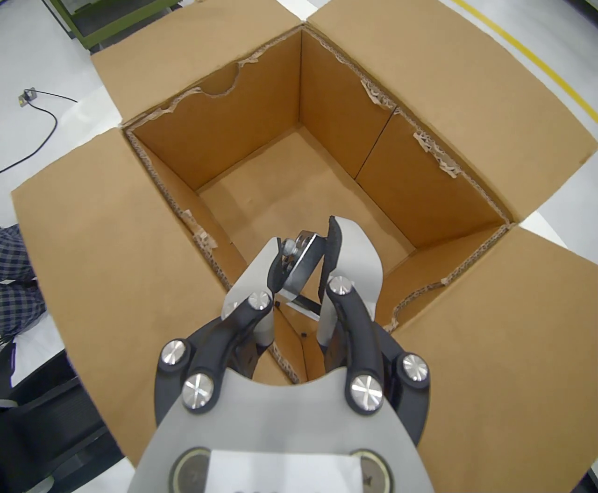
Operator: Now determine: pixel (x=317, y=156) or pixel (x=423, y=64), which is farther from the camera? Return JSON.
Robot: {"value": "pixel (x=317, y=156)"}
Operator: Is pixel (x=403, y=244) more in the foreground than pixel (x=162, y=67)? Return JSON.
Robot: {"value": false}
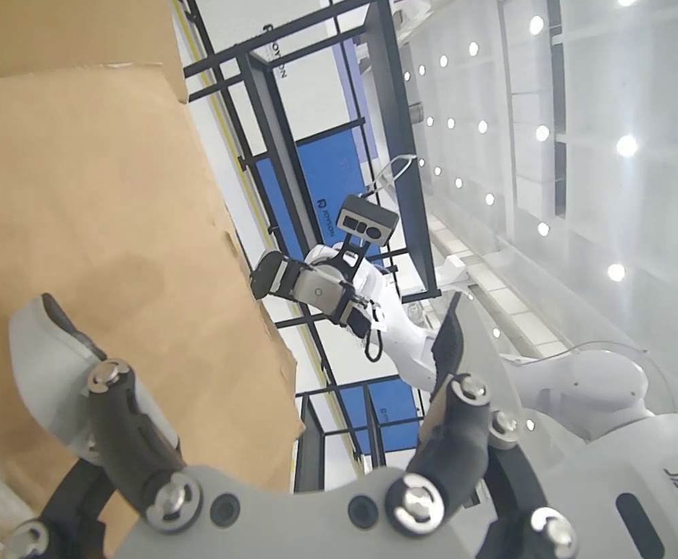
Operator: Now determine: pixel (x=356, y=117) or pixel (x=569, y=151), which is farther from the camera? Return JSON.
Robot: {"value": "pixel (x=569, y=151)"}
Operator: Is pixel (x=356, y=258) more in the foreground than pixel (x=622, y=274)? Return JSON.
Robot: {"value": true}
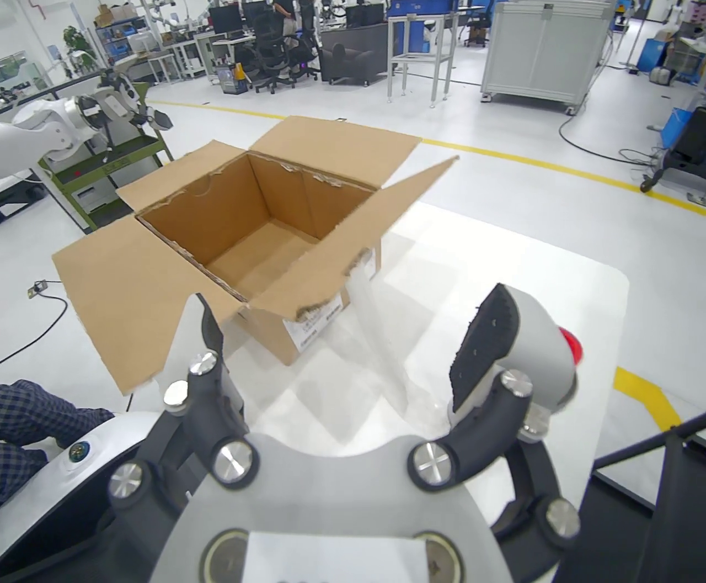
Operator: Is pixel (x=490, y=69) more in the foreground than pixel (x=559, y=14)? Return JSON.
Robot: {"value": false}
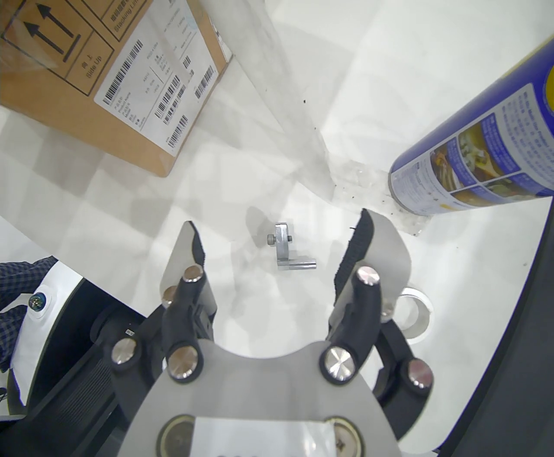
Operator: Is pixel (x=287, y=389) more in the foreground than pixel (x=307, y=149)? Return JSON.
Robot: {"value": true}
